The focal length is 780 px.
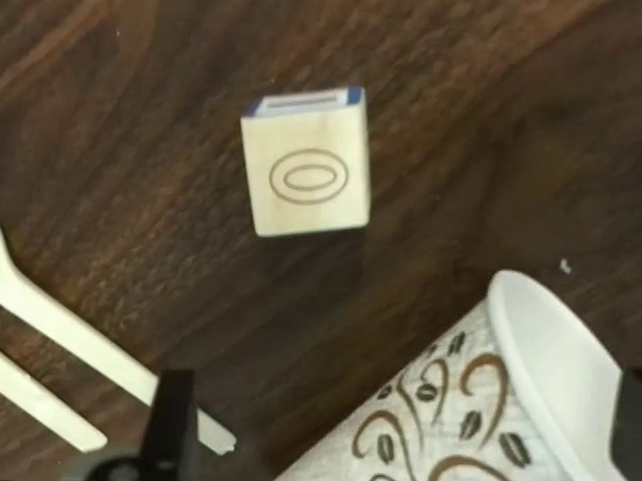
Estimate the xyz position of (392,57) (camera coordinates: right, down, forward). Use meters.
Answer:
(0.019, -0.048, 0.214)

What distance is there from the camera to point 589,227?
230mm

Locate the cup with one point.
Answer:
(460, 464)

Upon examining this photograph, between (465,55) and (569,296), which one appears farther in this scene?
(569,296)

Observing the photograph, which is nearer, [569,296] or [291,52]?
[291,52]

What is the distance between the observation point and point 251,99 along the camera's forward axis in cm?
21.8

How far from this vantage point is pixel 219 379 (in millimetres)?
253

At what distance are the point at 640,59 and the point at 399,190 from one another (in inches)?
2.75

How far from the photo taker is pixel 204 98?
0.22 meters

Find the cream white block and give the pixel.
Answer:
(307, 177)

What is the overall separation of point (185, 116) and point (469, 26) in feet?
0.26

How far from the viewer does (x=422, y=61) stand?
0.21 meters

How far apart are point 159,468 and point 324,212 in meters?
0.10

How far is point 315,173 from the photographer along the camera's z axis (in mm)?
197

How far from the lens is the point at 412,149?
22.3 centimetres

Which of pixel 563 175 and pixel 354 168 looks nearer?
pixel 354 168

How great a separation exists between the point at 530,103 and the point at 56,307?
0.15 metres

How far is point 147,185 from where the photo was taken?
228 mm

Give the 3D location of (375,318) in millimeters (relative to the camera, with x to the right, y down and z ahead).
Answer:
(17, 24, 243)
